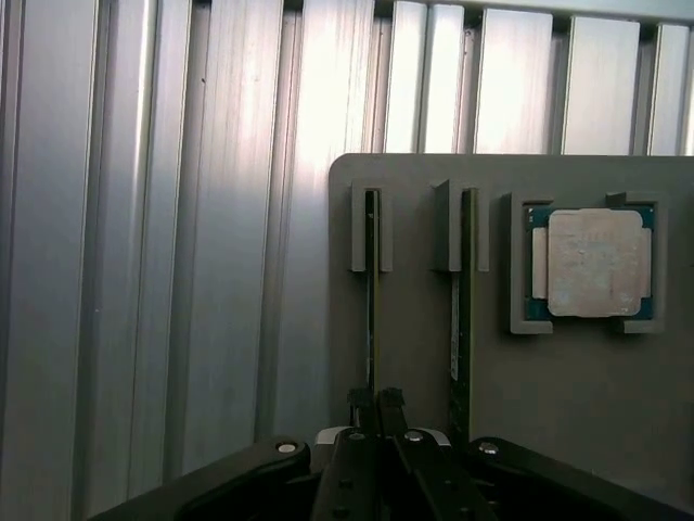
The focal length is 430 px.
object width the square silver processor = 4.8 centimetres
the square silver processor distance to camera = 16.9 centimetres
